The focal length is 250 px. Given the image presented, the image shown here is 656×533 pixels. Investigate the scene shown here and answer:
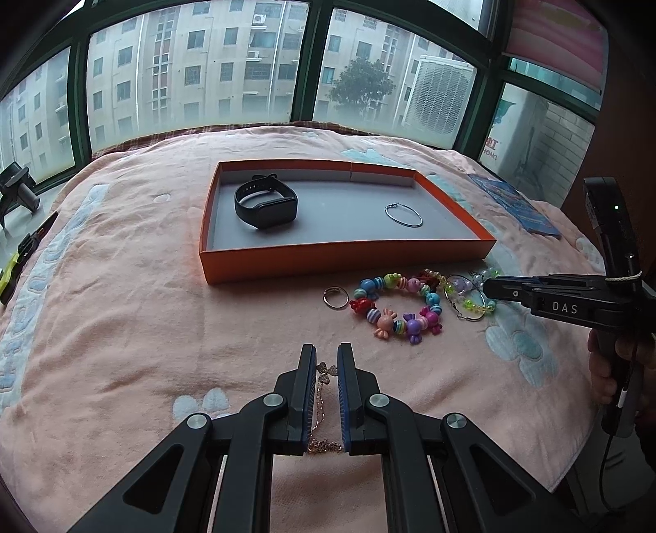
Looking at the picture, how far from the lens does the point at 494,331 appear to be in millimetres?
184

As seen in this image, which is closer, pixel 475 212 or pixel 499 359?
pixel 499 359

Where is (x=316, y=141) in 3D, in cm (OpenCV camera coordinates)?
(-2.6, -30.6, 47.5)

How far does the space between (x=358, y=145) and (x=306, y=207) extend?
1.142ft

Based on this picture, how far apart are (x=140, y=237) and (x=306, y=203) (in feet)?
0.612

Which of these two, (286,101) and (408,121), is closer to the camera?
(286,101)

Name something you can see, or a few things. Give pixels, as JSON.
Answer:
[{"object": "small ring", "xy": [336, 297]}, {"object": "thin rose-gold chain", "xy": [322, 404]}]

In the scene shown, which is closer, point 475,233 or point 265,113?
point 475,233

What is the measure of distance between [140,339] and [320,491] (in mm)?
140

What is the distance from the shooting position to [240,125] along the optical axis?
49.9 cm

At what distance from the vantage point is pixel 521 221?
388mm

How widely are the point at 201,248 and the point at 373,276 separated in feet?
0.444

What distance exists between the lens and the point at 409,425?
0.214 ft

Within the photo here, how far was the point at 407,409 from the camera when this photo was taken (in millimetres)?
73

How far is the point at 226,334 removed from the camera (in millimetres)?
147

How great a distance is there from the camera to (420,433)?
0.210 feet

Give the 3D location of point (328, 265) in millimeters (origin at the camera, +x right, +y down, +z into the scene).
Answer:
(0, -15, 193)

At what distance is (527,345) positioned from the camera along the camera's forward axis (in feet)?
0.579
